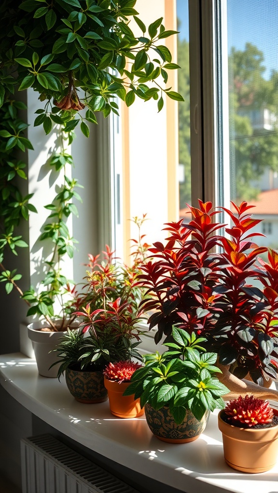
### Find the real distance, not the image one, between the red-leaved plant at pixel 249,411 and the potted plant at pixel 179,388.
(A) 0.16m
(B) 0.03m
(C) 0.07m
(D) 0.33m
(A) 0.16m

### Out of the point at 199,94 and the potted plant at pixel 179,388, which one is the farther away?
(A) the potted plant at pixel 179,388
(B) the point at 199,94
(B) the point at 199,94

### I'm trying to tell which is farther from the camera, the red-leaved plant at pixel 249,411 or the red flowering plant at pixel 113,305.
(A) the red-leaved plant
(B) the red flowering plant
(B) the red flowering plant

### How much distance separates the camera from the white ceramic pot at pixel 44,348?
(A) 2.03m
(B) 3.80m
(A) 2.03m

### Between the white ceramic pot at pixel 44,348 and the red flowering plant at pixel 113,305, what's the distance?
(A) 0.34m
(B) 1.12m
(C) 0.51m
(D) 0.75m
(A) 0.34m

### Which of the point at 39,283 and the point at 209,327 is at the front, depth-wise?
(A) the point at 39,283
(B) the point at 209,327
(B) the point at 209,327

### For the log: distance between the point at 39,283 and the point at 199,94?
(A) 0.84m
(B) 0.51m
(A) 0.84m

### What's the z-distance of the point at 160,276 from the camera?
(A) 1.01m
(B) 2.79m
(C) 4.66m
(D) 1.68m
(D) 1.68m

